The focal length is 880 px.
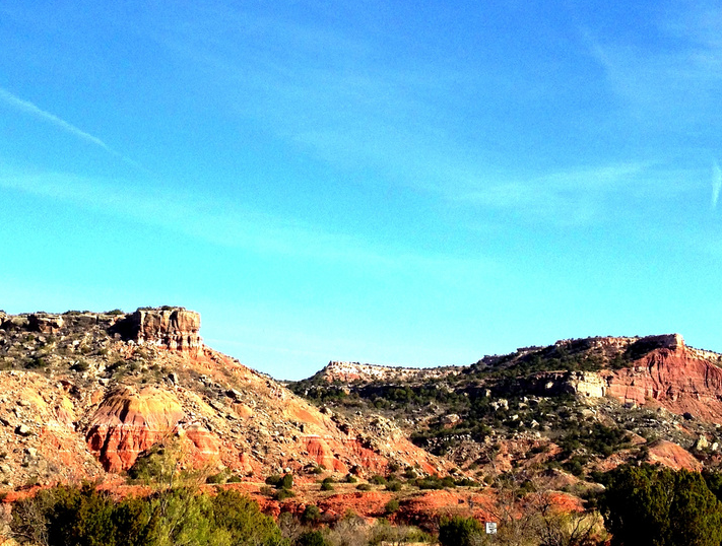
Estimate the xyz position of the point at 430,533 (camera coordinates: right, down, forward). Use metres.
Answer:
(5.20, 20.11, 69.45)

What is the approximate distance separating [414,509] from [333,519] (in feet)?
23.9

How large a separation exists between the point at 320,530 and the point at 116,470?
19.2m

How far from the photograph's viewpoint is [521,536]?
157 feet

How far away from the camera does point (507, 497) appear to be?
236ft

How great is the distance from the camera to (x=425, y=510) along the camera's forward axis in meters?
73.6

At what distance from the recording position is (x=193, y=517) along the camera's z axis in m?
32.8

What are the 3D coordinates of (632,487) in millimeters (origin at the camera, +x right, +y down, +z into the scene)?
(9799, 7790, 33052)

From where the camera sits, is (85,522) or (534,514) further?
(534,514)

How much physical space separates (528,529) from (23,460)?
1649 inches

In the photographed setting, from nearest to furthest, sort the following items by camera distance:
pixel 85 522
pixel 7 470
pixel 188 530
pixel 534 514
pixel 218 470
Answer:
pixel 85 522
pixel 188 530
pixel 534 514
pixel 7 470
pixel 218 470

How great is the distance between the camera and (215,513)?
3991 cm

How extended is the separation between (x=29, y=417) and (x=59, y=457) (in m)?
5.32

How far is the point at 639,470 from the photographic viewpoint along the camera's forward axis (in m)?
34.9

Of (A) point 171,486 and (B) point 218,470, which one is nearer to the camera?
(A) point 171,486

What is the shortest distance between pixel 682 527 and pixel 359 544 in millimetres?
39377

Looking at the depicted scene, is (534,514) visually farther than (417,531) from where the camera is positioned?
No

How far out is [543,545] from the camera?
37.5m

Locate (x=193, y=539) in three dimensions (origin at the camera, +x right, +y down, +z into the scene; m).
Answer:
(-6.10, 9.61, 31.90)

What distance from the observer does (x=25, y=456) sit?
70.2 metres

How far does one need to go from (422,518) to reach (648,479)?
40973mm

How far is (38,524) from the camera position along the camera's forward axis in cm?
3067

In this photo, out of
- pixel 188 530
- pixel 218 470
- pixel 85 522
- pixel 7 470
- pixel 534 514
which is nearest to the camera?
pixel 85 522
